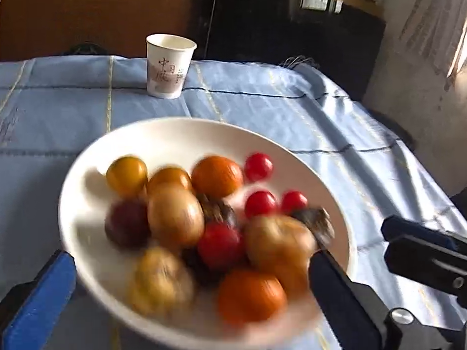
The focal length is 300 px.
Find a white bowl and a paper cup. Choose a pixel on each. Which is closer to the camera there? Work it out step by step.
White bowl: pixel (158, 141), depth ≈ 32.3 cm
Paper cup: pixel (169, 54), depth ≈ 39.9 cm
Compare the depths: 32.3 < 39.9
Closer: white bowl
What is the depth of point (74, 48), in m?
1.102
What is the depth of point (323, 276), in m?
0.100
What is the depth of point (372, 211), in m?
0.337
